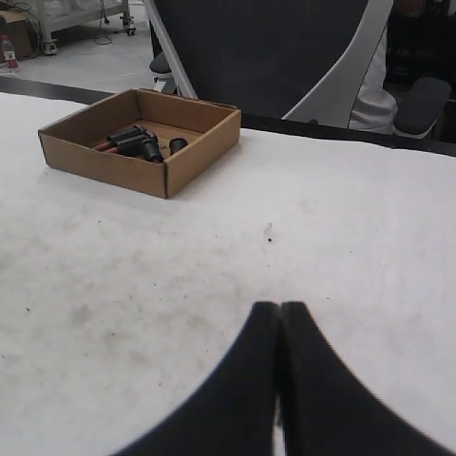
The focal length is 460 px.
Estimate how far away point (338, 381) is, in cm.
8.1
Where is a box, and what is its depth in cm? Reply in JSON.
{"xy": [169, 116], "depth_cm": 58.7}
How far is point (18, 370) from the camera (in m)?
0.284
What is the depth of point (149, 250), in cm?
38.6
